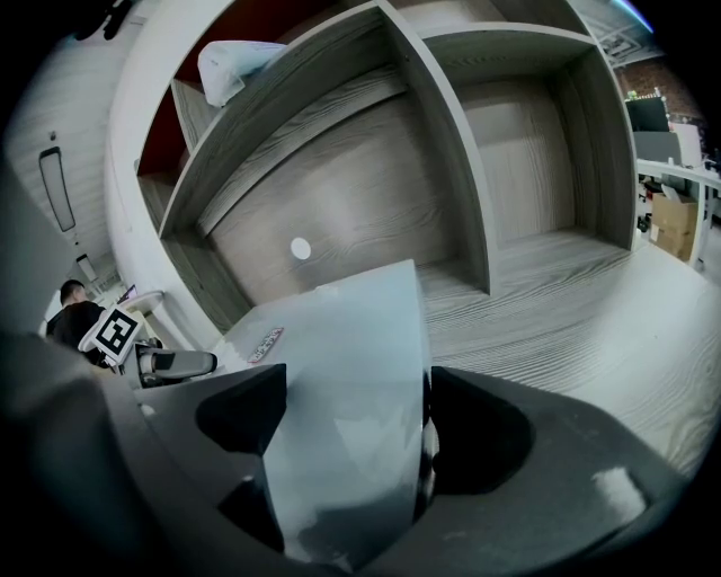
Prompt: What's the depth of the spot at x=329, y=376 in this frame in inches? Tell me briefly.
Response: 3.5 inches, roughly.

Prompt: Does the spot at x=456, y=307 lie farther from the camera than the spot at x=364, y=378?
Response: Yes

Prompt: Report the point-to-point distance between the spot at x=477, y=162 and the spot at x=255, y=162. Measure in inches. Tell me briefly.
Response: Straight line: 14.0 inches.

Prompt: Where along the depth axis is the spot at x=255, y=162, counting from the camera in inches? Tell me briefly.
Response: Around 9.9 inches.

